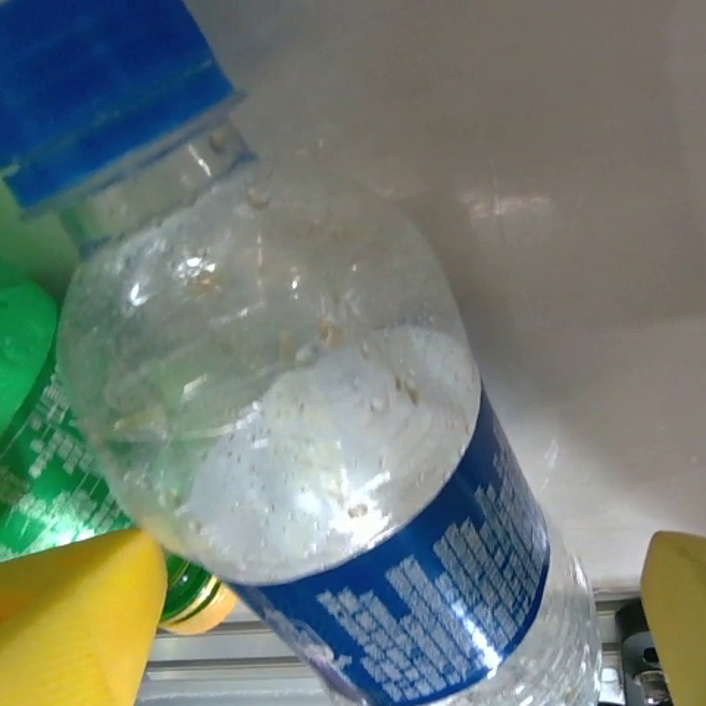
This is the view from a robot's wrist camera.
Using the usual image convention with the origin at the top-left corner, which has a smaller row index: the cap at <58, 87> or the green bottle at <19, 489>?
the cap
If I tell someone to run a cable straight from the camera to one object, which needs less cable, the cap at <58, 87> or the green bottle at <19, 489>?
the cap
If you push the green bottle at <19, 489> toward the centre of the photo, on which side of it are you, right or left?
left
